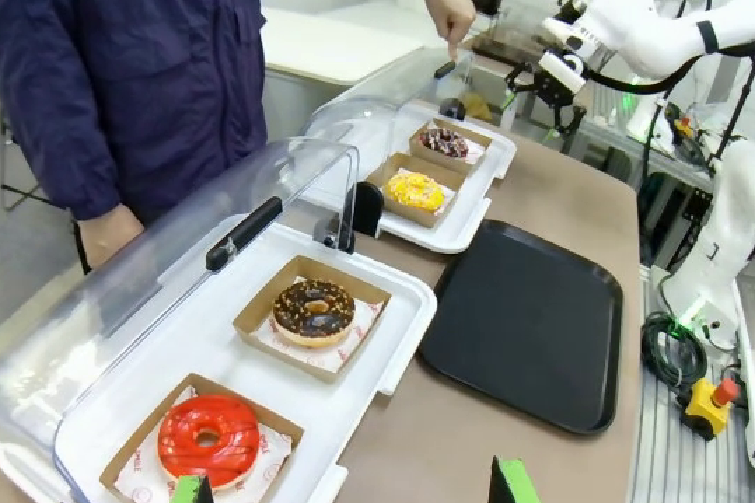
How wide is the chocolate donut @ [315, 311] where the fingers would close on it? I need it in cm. 9.0 centimeters.
